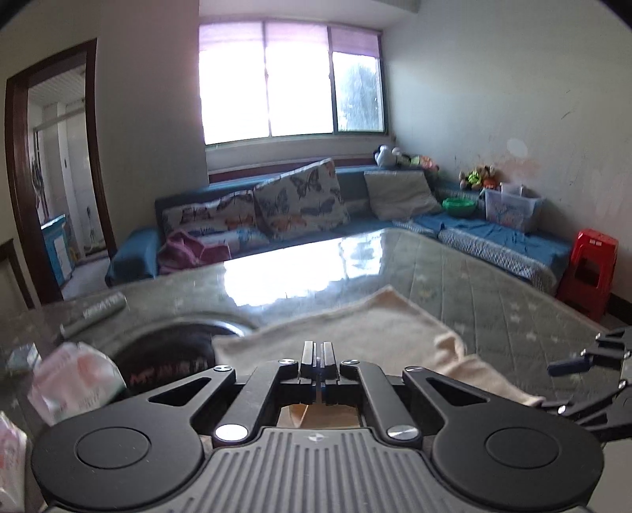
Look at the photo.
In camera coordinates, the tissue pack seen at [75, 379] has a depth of 23.4 centimeters.
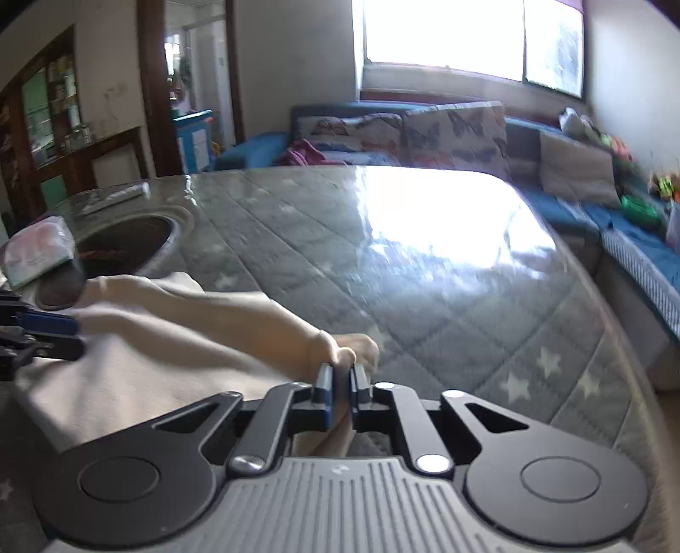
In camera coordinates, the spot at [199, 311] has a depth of 20.2 centimeters.
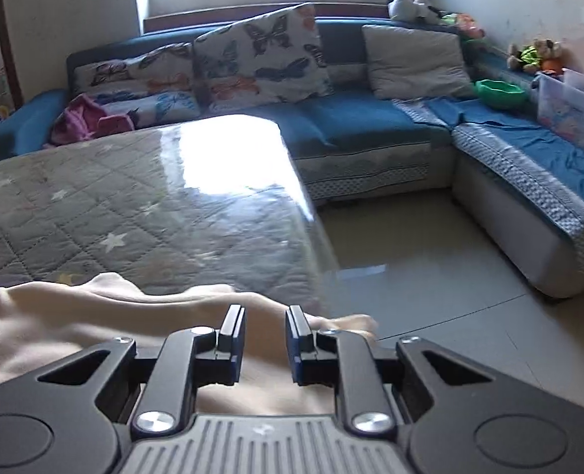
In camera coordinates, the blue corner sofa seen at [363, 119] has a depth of 143.6 centimeters.
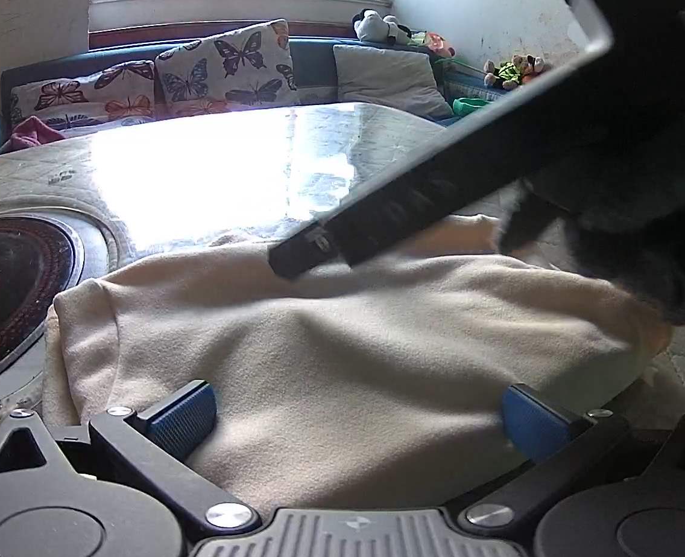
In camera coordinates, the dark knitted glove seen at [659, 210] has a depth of 11.3 centimeters.
